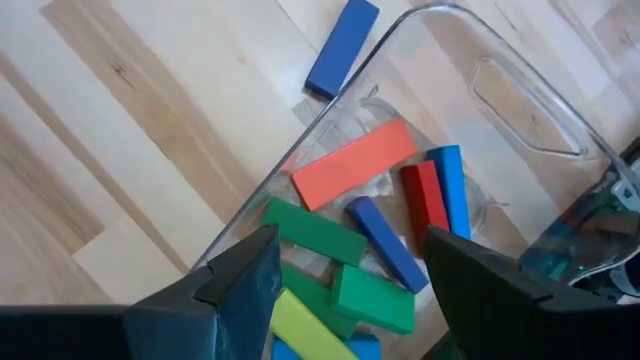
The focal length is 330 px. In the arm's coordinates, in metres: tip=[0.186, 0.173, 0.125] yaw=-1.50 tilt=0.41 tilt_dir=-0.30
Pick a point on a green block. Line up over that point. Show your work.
Green block: at (310, 230)
Where the gripper would land: (315, 213)
Offset right in the image ≈ -0.003 m
Offset up in the image ≈ -0.012 m
Image right, in the arm's axes = (cos(yaw), sin(yaw)) = (cos(-1.50), sin(-1.50)) = (0.071, -0.997)
Image up, in the arm's axes = (-sin(yaw), cos(yaw)) = (0.997, 0.071)
Move = offset right × image right + offset up × image up = -0.003 × (0.071, -0.997) + (-0.012) × (0.997, 0.071) = (-0.012, 0.002) m
Goal = tip + move = (0.186, 0.173) + (-0.012, 0.002) = (0.174, 0.175) m
Distance to move = √((-0.012)² + 0.002²) = 0.012 m
Lined up to begin with (within 0.02 m)? 0.012 < 0.02, so yes
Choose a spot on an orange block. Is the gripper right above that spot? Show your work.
Orange block: at (345, 168)
Where the gripper would land: (315, 213)
Offset right in the image ≈ 0.022 m
Offset up in the image ≈ 0.031 m
Image right, in the arm's axes = (cos(yaw), sin(yaw)) = (cos(-1.50), sin(-1.50)) = (0.071, -0.997)
Image up, in the arm's axes = (-sin(yaw), cos(yaw)) = (0.997, 0.071)
Move = offset right × image right + offset up × image up = 0.022 × (0.071, -0.997) + 0.031 × (0.997, 0.071) = (0.032, -0.020) m
Goal = tip + move = (0.186, 0.173) + (0.032, -0.020) = (0.218, 0.153) m
Distance to move = √(0.032² + (-0.020)²) = 0.038 m
Lined up (within 0.02 m)? 0.038 ≥ 0.02, so no
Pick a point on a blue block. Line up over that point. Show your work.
Blue block: at (343, 45)
Where the gripper would land: (315, 213)
Offset right in the image ≈ 0.021 m
Offset up in the image ≈ 0.120 m
Image right, in the arm's axes = (cos(yaw), sin(yaw)) = (cos(-1.50), sin(-1.50)) = (0.071, -0.997)
Image up, in the arm's axes = (-sin(yaw), cos(yaw)) = (0.997, 0.071)
Move = offset right × image right + offset up × image up = 0.021 × (0.071, -0.997) + 0.120 × (0.997, 0.071) = (0.121, -0.012) m
Goal = tip + move = (0.186, 0.173) + (0.121, -0.012) = (0.307, 0.161) m
Distance to move = √(0.121² + (-0.012)²) = 0.122 m
Lined up to begin with (within 0.02 m)? 0.122 ≥ 0.02, so no
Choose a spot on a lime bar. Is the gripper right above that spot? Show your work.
Lime bar: at (298, 328)
Where the gripper would land: (315, 213)
Offset right in the image ≈ -0.011 m
Offset up in the image ≈ -0.073 m
Image right, in the arm's axes = (cos(yaw), sin(yaw)) = (cos(-1.50), sin(-1.50)) = (0.071, -0.997)
Image up, in the arm's axes = (-sin(yaw), cos(yaw)) = (0.997, 0.071)
Move = offset right × image right + offset up × image up = -0.011 × (0.071, -0.997) + (-0.073) × (0.997, 0.071) = (-0.074, 0.006) m
Goal = tip + move = (0.186, 0.173) + (-0.074, 0.006) = (0.112, 0.179) m
Distance to move = √((-0.074)² + 0.006²) = 0.074 m
Lined up (within 0.02 m)? 0.074 ≥ 0.02, so no
